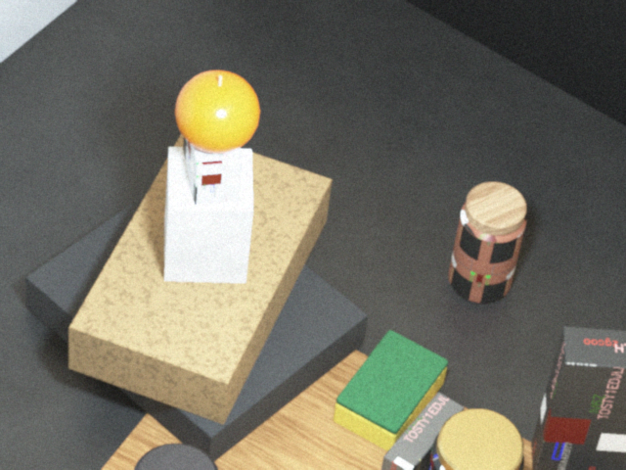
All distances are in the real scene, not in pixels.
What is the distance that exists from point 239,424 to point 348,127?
1.356 feet

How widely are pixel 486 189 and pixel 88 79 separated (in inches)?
17.97

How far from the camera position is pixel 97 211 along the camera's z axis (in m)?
2.243

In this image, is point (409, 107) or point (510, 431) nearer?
point (510, 431)

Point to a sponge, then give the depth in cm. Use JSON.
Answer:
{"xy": [389, 390], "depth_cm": 208.8}

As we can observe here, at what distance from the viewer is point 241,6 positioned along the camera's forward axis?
96.15 inches

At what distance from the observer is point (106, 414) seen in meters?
2.089

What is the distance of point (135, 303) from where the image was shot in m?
2.035

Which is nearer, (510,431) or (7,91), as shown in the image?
(510,431)

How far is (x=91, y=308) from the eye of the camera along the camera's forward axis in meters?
2.027

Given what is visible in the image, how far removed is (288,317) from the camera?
2.118 metres

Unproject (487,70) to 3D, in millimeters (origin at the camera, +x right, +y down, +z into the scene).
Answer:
(183, -171, 2412)

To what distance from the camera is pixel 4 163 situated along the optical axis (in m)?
2.272

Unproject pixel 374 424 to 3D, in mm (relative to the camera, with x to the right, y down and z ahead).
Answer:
(55, 170, 2071)

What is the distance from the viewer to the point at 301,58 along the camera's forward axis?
7.876 ft

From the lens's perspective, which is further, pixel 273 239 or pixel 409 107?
pixel 409 107

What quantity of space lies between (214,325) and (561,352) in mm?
305

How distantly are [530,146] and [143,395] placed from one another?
1.747 ft
